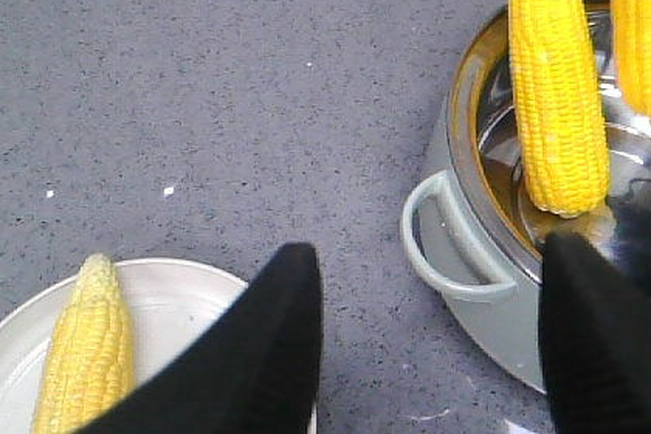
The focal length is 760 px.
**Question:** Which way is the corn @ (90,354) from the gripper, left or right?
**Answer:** left

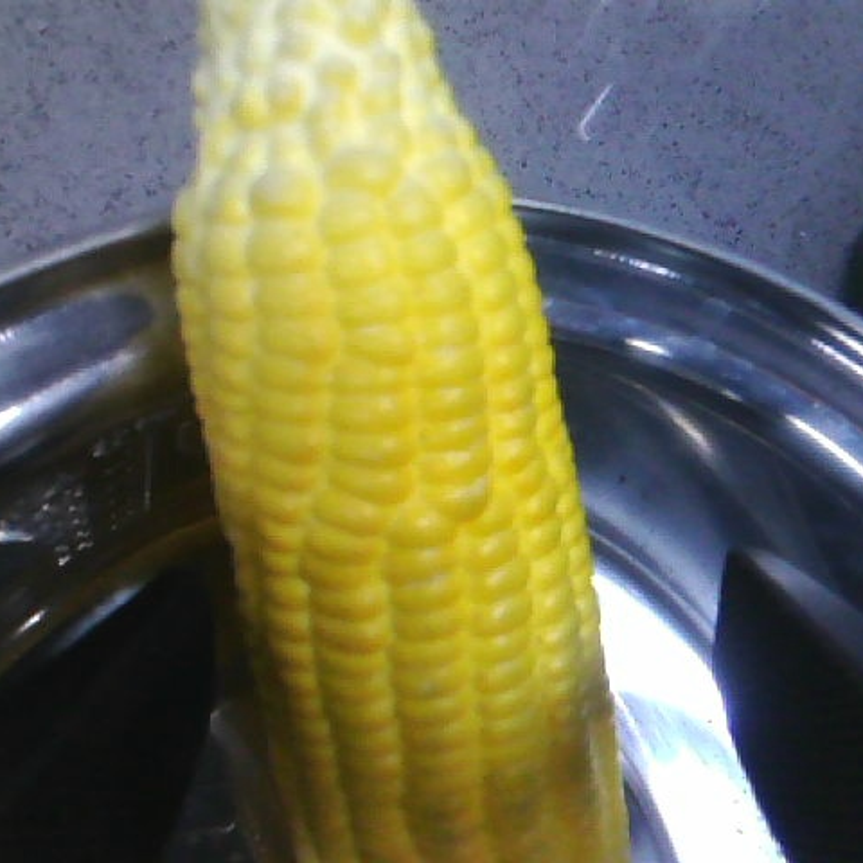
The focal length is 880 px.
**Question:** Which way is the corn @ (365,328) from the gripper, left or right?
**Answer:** left

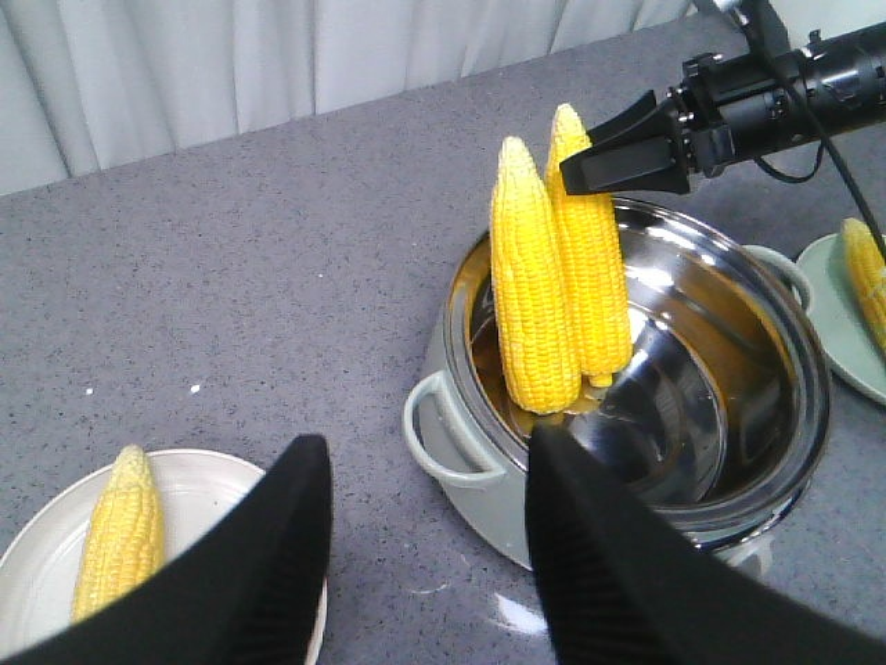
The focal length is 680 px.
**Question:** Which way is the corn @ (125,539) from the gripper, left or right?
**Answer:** left

